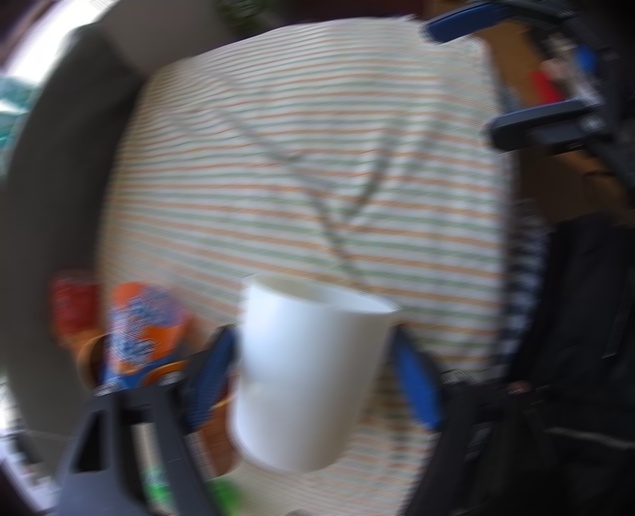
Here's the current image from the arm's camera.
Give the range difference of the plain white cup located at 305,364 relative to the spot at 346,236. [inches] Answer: -2.7
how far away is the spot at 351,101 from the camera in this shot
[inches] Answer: 6.1
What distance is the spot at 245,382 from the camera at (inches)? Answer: 3.7
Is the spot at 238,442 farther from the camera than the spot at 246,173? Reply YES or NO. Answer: NO
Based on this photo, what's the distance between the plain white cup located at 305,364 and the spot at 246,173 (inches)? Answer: 5.9
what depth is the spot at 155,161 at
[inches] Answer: 8.2
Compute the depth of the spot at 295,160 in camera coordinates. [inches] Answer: 6.5
